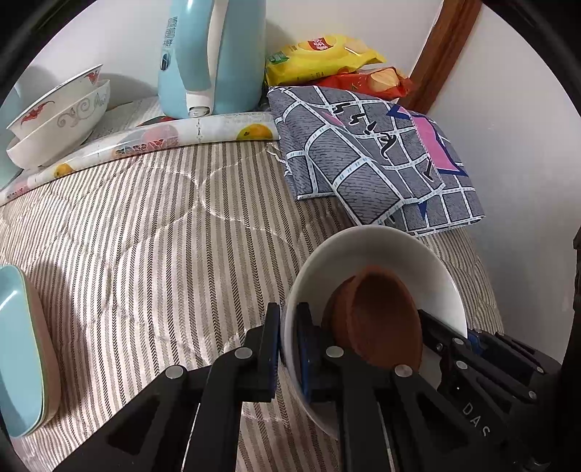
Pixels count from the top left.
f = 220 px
Point to a small brown bowl. Answer: (381,322)
Check whether the distance from the camera to the white bowl at (392,254) exceeds 20 centimetres. Reply YES or NO. Answer: NO
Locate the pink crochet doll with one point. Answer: not in this picture
